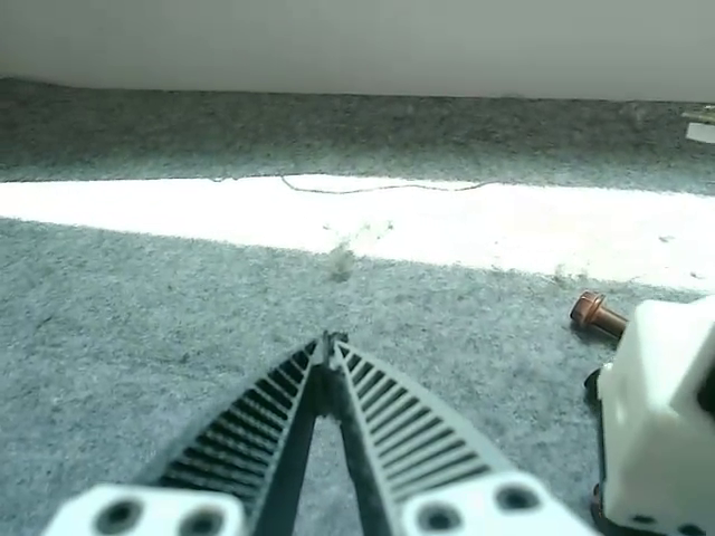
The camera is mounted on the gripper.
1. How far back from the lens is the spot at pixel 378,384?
approx. 11.0 cm
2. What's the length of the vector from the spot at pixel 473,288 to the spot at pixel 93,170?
approx. 30.0 cm
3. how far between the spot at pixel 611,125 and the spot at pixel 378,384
approx. 36.3 cm
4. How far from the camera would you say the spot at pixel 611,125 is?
approx. 38.8 cm
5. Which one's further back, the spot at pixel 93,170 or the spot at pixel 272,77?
the spot at pixel 272,77
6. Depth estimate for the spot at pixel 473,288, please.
approx. 27.5 cm
